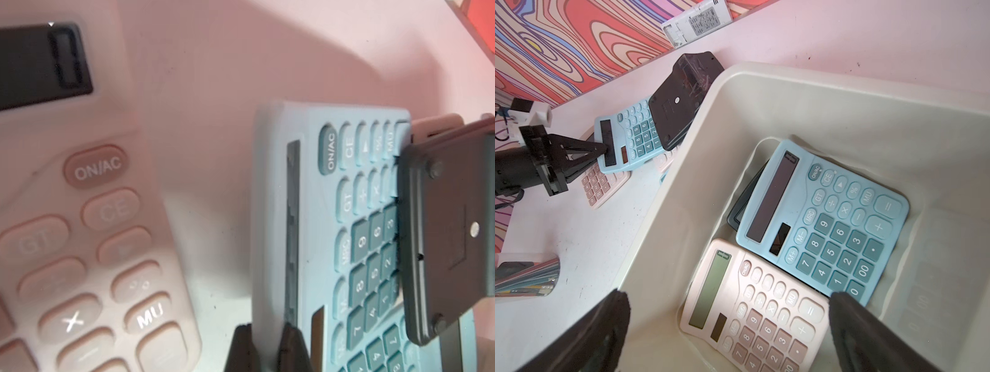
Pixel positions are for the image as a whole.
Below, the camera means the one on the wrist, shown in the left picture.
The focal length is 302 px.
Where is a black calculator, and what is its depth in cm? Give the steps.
Position in the image: (459, 236)
Endpoints: (455, 323), (461, 127)
Apparent size = √((461 - 455)² + (323 - 127)²) = 196 px
Physical size ≈ 11.8 cm
Distance from the camera = focal length · physical size / apparent size = 302 · 11.8 / 196 = 18.2 cm
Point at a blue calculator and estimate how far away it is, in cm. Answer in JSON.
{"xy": [301, 236], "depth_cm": 10.3}
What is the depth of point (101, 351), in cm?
10.7
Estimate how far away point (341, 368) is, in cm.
19.0
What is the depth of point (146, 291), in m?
0.114
